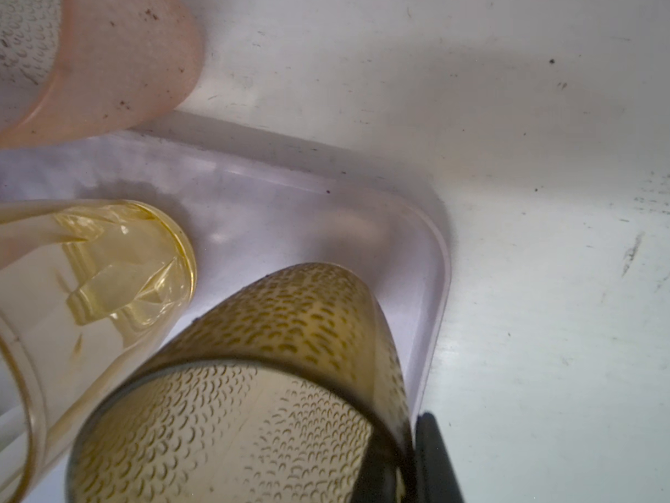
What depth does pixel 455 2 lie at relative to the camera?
0.137 m

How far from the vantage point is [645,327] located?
0.521ft

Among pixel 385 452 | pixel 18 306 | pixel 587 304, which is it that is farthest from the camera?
pixel 587 304

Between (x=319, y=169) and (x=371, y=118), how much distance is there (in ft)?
0.104

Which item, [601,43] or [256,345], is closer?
[256,345]

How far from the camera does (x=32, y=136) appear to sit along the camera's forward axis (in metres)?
0.109

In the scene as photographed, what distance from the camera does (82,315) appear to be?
0.406ft

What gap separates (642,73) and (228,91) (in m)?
0.177

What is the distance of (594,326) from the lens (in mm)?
164

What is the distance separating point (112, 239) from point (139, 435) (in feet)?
0.234

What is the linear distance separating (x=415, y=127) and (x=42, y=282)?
13.1cm

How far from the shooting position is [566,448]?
185 millimetres

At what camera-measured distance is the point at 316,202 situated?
16.9cm

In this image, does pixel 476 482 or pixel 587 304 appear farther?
pixel 476 482

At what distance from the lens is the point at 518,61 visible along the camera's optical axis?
0.138 meters

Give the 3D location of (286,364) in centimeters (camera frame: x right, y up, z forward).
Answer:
(-0.8, -2.0, 7.6)

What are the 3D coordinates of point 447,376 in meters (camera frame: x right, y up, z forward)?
(0.058, -0.059, 0.186)

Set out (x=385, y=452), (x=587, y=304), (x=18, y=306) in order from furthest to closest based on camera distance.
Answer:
(x=587, y=304), (x=18, y=306), (x=385, y=452)

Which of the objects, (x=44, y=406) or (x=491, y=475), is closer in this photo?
(x=44, y=406)

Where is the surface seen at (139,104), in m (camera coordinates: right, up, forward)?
(-0.063, 0.047, 0.136)

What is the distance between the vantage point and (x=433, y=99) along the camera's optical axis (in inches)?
5.89

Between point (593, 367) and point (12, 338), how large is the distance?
0.216 meters

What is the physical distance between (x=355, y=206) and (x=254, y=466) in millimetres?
96
